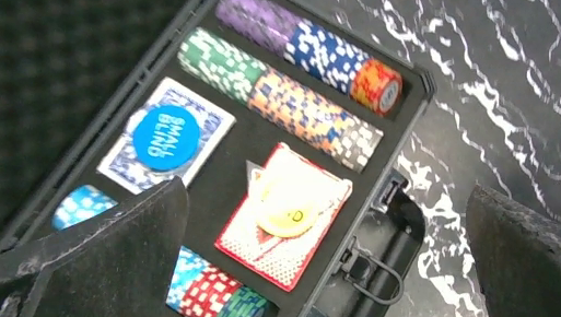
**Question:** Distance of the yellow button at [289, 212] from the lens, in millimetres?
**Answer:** 340 mm

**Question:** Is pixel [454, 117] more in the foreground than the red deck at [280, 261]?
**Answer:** no

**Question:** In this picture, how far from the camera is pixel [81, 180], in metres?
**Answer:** 0.377 m

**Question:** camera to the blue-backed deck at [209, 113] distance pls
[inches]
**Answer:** 14.9 in

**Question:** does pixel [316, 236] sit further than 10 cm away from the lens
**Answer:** yes

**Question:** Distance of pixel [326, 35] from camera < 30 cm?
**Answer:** no

